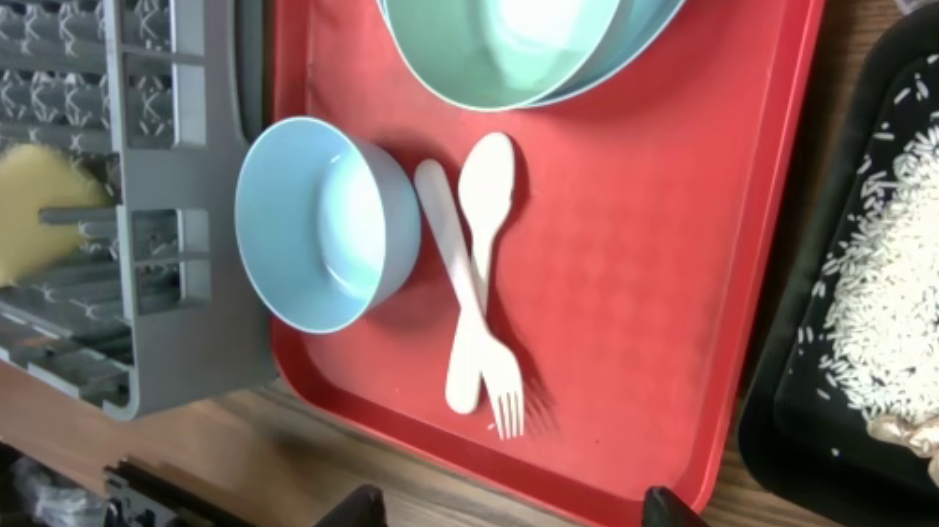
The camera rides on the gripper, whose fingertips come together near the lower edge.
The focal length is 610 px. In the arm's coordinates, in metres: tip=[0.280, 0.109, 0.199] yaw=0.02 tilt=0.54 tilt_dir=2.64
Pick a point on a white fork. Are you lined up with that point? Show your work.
White fork: pixel (500, 365)
Where the gripper would land: (724, 301)
Offset right in the picture: about -0.113 m
Offset up in the picture: about -0.045 m
Picture right, in the arm's axes = (cos(yaw), sin(yaw)) = (cos(0.02), sin(0.02)) = (1.000, 0.020)
Picture up, in the arm's axes = (-sin(yaw), cos(yaw)) = (-0.020, 1.000)
Move = offset right * picture right + offset up * picture up = -0.113 * (1.000, 0.020) + (-0.045) * (-0.020, 1.000) = (-0.112, -0.047) m
Goal = tip + move = (0.280, 0.109) + (-0.112, -0.047) = (0.168, 0.062) m
Distance to move = sqrt((-0.112)^2 + (-0.047)^2) = 0.121 m
Lined up (within 0.02 m)? 0.121 >= 0.02, so no
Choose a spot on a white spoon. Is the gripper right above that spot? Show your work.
White spoon: pixel (487, 178)
Where the gripper would land: (724, 301)
Offset right in the picture: about -0.122 m
Offset up in the picture: about 0.054 m
Picture right, in the arm's axes = (cos(yaw), sin(yaw)) = (cos(0.02), sin(0.02)) = (1.000, 0.020)
Picture up, in the arm's axes = (-sin(yaw), cos(yaw)) = (-0.020, 1.000)
Move = offset right * picture right + offset up * picture up = -0.122 * (1.000, 0.020) + 0.054 * (-0.020, 1.000) = (-0.123, 0.052) m
Goal = tip + move = (0.280, 0.109) + (-0.123, 0.052) = (0.157, 0.161) m
Distance to move = sqrt((-0.123)^2 + 0.052^2) = 0.134 m
Lined up (within 0.02 m)? 0.134 >= 0.02, so no
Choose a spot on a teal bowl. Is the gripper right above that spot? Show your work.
Teal bowl: pixel (328, 228)
Where the gripper would land: (724, 301)
Offset right in the picture: about -0.244 m
Offset up in the picture: about 0.024 m
Picture right, in the arm's axes = (cos(yaw), sin(yaw)) = (cos(0.02), sin(0.02)) = (1.000, 0.020)
Picture up, in the arm's axes = (-sin(yaw), cos(yaw)) = (-0.020, 1.000)
Move = offset right * picture right + offset up * picture up = -0.244 * (1.000, 0.020) + 0.024 * (-0.020, 1.000) = (-0.244, 0.019) m
Goal = tip + move = (0.280, 0.109) + (-0.244, 0.019) = (0.036, 0.128) m
Distance to move = sqrt((-0.244)^2 + 0.019^2) = 0.245 m
Lined up (within 0.02 m)? 0.245 >= 0.02, so no
